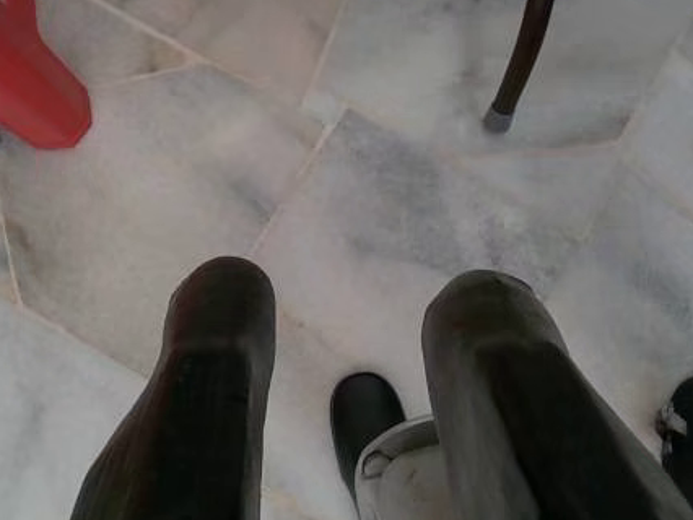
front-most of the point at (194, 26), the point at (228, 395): the point at (228, 395)
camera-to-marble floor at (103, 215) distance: 0.656 m
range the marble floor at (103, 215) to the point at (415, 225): 0.314 m
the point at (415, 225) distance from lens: 0.664 m
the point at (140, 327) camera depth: 0.641 m
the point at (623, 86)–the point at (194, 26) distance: 0.444 m
